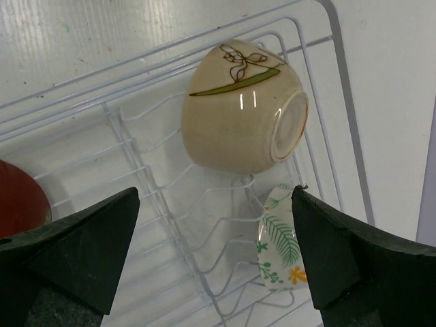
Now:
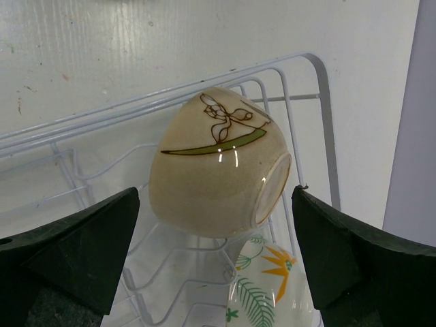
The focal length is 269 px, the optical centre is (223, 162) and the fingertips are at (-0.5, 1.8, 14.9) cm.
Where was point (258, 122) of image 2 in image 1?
[272, 63]
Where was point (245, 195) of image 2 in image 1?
[263, 126]
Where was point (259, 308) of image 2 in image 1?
[287, 241]
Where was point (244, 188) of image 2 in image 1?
[262, 120]
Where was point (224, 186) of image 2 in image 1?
[243, 119]
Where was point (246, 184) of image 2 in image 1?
[263, 117]
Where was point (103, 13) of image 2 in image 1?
out of view
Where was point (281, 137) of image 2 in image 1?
[296, 78]
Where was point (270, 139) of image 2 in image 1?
[283, 78]
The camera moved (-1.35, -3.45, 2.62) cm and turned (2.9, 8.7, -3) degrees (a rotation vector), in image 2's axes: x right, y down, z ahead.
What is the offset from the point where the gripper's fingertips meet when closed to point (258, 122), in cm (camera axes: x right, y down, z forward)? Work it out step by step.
Same point in image 1: (272, 63)
Lens distortion: small
Without the rotation = (272, 63) rotated by (-2.9, -8.7, 3) degrees = (235, 81)
Shift in y = 81 - 122 = -41 px
Pixels from centre = 81 - 162 = -81 px
Depth = (focal length × move down - pixels from centre × move ahead) / shift = (269 × (-3.45) - (-81) × 2.62) / (-41) = (-928.05 - (-212.22)) / (-41) = -715.83 / (-41) = 17.5 cm
Right of the camera = (x - centre x) × depth / focal length = (258 - 223) × 17.5 / 269 = 2.3 cm
Down from the camera = (y - centre y) × depth / focal length = (122 - 162) × 17.5 / 269 = -2.6 cm
From the fingertips = (right, down, depth) - fingertips = (2.3, -2.6, 17.5) - (-0.5, 1.8, 14.9) = (2.8, -4.4, 2.6) cm
Is that point where the fingertips would close? no
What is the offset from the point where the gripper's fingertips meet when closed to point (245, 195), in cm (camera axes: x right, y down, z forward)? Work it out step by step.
Same point in image 1: (263, 126)
Lens distortion: small
Without the rotation = (263, 126) rotated by (-2.9, -8.7, 3) degrees = (223, 141)
Shift in y = 141 - 195 = -54 px
Pixels from centre = 141 - 162 = -21 px
Depth = (focal length × move down - pixels from centre × move ahead) / shift = (269 × (-3.45) - (-21) × 2.62) / (-54) = (-928.05 - (-55.02)) / (-54) = -873.03 / (-54) = 16.2 cm
Right of the camera = (x - centre x) × depth / focal length = (245 - 223) × 16.2 / 269 = 1.3 cm
Down from the camera = (y - centre y) × depth / focal length = (195 - 162) × 16.2 / 269 = 2.0 cm
From the fingertips = (right, down, depth) - fingertips = (1.3, 2.0, 16.2) - (-0.5, 1.8, 14.9) = (1.8, 0.2, 1.3) cm
Is that point where the fingertips would close? maybe
